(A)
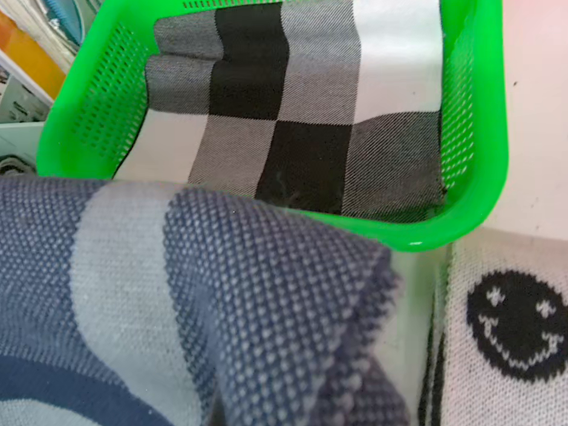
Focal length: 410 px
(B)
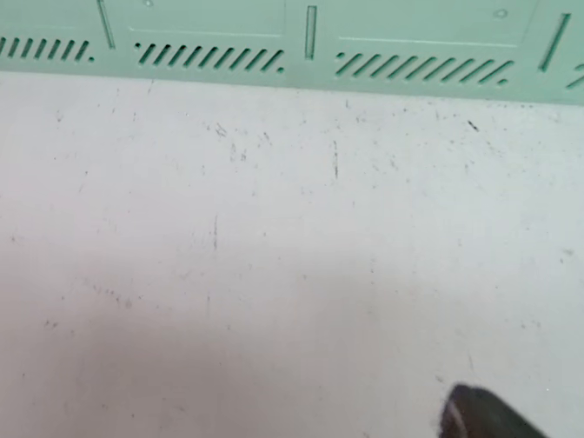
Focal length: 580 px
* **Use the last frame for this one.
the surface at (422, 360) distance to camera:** 190 millimeters
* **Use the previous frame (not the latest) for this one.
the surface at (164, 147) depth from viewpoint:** 429 millimeters
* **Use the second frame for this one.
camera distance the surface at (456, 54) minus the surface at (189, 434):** 44 millimeters
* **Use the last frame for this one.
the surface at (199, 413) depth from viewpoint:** 178 millimeters
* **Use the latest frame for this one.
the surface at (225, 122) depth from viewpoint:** 229 millimeters
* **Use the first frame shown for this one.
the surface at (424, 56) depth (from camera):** 396 millimeters
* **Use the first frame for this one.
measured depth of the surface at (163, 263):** 102 millimeters
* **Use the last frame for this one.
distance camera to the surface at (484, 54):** 219 millimeters
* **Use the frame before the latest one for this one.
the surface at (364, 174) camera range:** 369 millimeters
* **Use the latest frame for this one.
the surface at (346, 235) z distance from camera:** 208 millimeters
